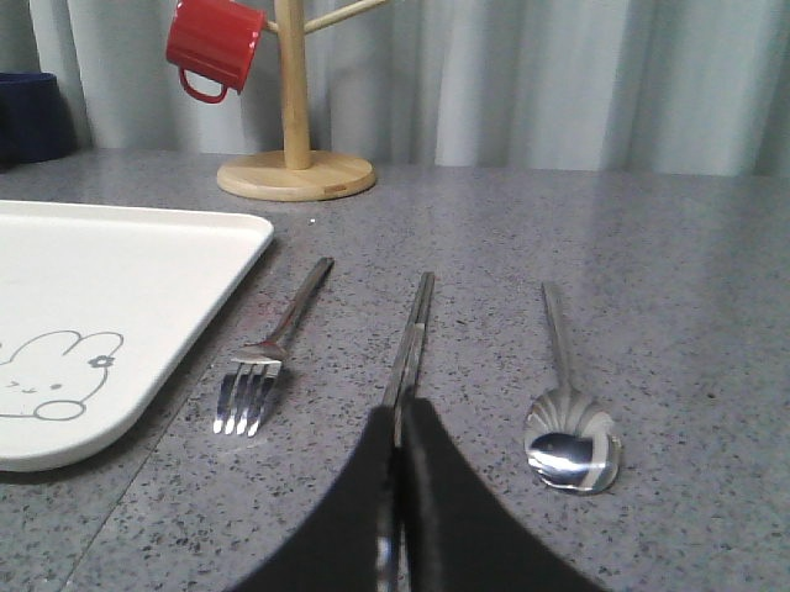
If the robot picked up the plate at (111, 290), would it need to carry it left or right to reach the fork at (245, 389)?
right
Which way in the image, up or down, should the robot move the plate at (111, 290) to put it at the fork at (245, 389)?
down
